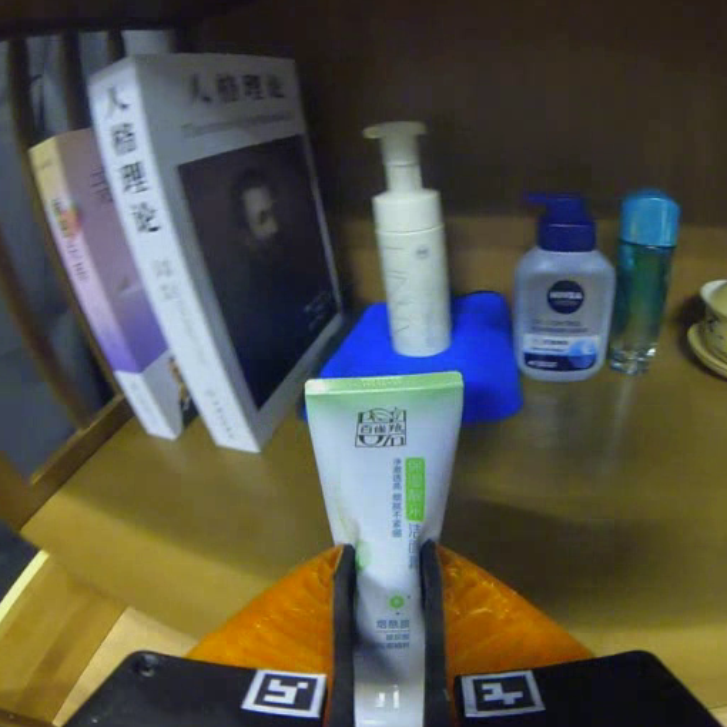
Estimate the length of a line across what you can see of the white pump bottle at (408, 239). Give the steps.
Actual span: about 4.3 cm
Opposite edges: (377, 244), (445, 235)
Apparent span = sqrt((445 - 377)^2 + (244 - 235)^2) = 69 px
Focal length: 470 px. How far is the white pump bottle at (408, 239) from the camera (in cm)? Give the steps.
Depth = focal length * actual span / apparent span = 470 * 4.3 / 69 = 29.3 cm
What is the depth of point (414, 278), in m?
0.291
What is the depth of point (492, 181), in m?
0.335
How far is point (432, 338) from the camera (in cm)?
31.0
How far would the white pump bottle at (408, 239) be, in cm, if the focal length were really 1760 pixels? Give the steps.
Depth = focal length * actual span / apparent span = 1760 * 4.3 / 69 = 109.7 cm
